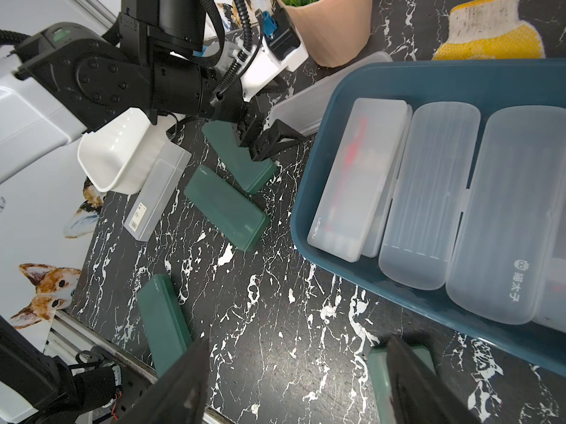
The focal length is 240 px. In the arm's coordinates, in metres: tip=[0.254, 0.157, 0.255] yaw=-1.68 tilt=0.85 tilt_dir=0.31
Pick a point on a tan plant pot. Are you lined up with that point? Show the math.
Tan plant pot: at (330, 22)
Spot straight below the gripper: (380, 310)
Gap right in the image ≈ -0.022 m
Gap up in the image ≈ 0.362 m
Image right, in the arm's axes = (cos(yaw), sin(yaw)) = (cos(-1.68), sin(-1.68)) = (-0.109, -0.994)
Image up, in the arm's axes = (-sin(yaw), cos(yaw)) = (0.994, -0.109)
Move = gap right * image right + gap up * image up = -0.022 * (-0.109, -0.994) + 0.362 * (0.994, -0.109) = (0.362, -0.018) m
Target = tip + move = (0.254, 0.157) + (0.362, -0.018) = (0.616, 0.139) m
Length of the move = sqrt(0.362^2 + (-0.018)^2) = 0.362 m
Lined up (within 0.02 m)? 0.362 >= 0.02, so no
